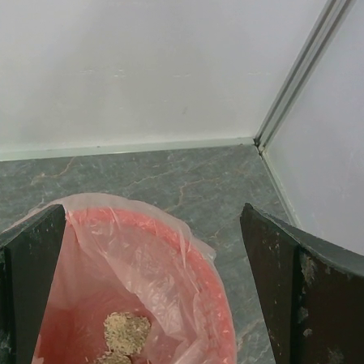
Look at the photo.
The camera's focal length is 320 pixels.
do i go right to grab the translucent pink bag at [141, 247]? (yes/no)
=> No.
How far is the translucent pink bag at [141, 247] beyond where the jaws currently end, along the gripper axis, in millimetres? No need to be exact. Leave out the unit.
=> 88
